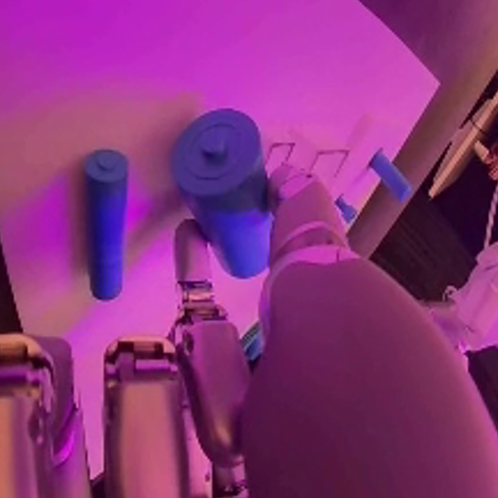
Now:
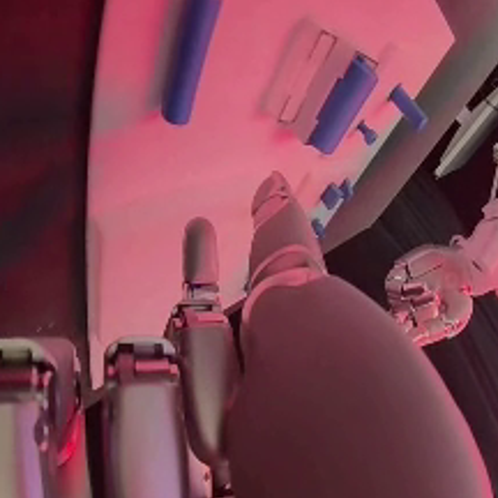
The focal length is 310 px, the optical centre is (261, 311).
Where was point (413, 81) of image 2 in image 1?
[393, 143]
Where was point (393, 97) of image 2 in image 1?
[372, 164]
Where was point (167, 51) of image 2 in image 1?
[87, 229]
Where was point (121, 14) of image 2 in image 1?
[21, 218]
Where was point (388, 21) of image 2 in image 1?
[359, 95]
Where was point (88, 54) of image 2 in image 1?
[0, 261]
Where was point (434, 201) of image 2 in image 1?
[432, 220]
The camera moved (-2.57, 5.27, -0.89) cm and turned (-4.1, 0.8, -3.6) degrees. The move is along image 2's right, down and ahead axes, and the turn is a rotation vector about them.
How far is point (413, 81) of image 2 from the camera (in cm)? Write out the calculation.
Same point in image 1: (393, 143)
Lens distortion: too large to triangulate
Depth by eye ≈ 29.4 cm
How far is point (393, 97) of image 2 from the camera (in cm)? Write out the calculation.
Same point in image 1: (372, 164)
Lens distortion: too large to triangulate
Depth by eye ≈ 26.9 cm
